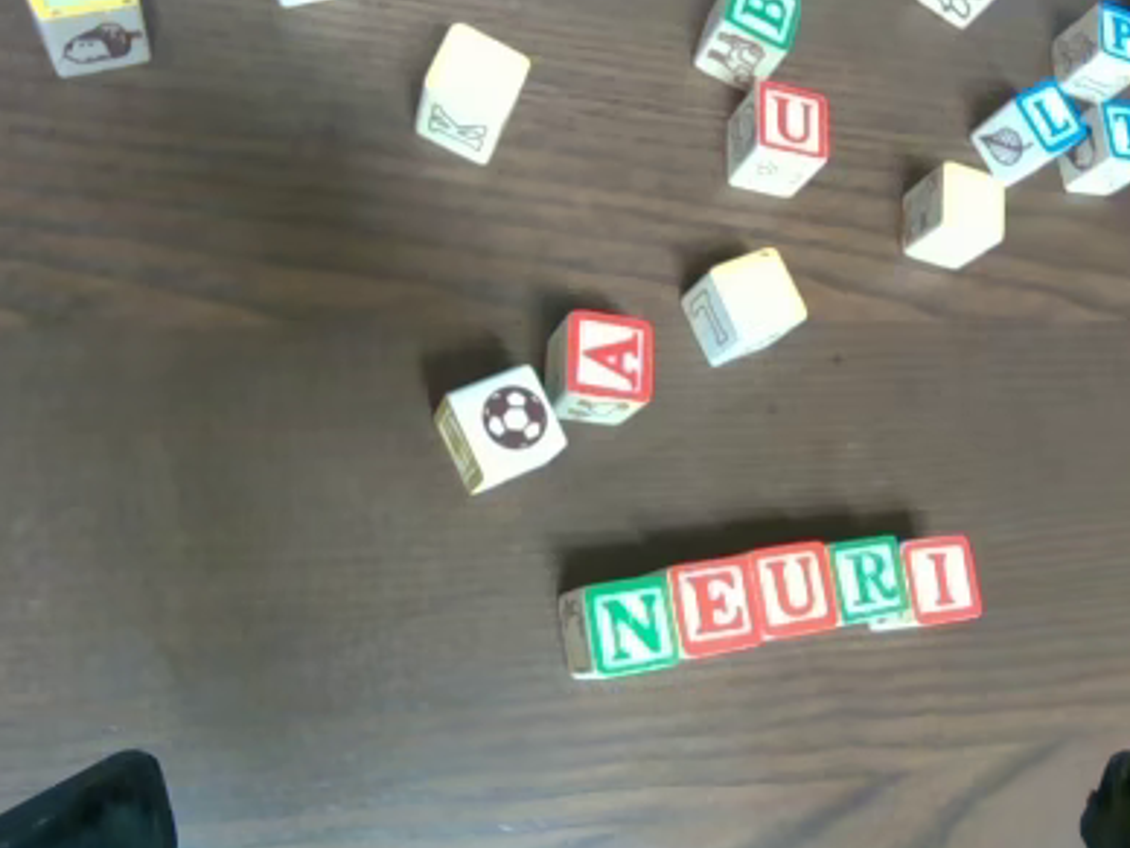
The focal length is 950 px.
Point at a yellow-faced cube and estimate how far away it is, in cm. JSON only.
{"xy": [953, 199], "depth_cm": 38.5}
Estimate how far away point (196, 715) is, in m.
0.283
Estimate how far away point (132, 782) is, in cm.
8.9
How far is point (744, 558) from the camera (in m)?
0.320
